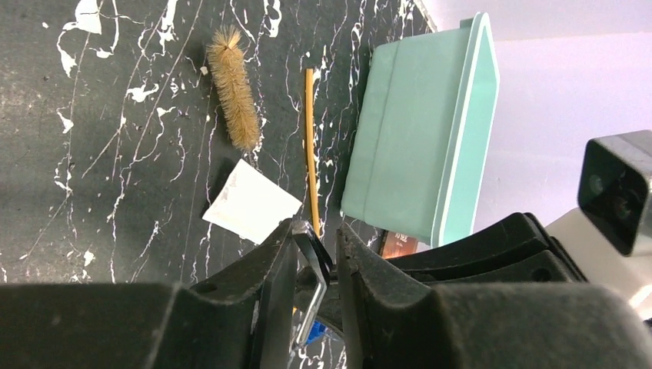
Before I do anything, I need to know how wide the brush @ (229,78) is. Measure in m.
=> Maybe 0.024 m.
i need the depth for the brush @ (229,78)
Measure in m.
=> Estimated at 0.250 m.
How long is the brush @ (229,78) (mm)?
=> Looks like 92 mm.
